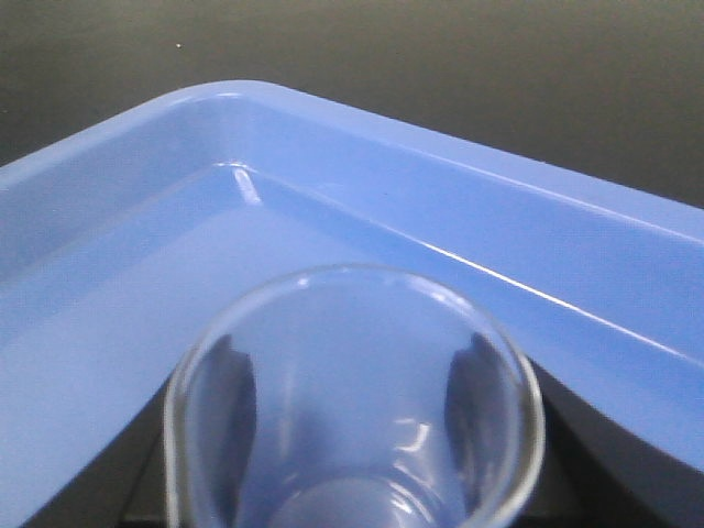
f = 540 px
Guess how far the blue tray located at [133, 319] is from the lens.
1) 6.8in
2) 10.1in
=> 1
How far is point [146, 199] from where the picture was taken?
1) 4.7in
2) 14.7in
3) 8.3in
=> 3
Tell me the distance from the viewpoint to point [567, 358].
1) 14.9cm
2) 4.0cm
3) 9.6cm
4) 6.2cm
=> 1
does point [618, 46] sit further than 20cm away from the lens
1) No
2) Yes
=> 2
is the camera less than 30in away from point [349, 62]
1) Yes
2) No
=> 1
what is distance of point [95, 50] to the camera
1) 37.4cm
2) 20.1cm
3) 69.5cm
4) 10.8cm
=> 1
